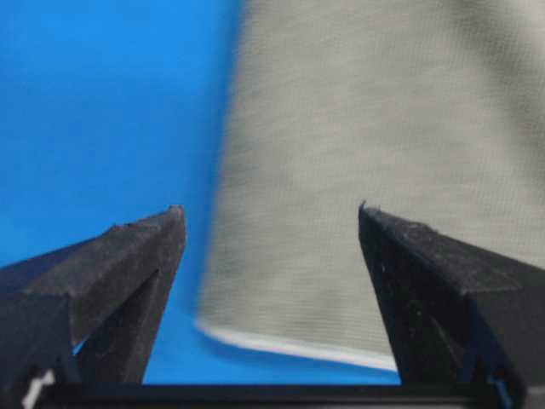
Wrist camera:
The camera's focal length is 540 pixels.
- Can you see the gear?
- No.
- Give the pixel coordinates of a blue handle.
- Blue handle not visible.
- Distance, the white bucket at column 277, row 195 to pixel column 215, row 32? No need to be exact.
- No white bucket in view.
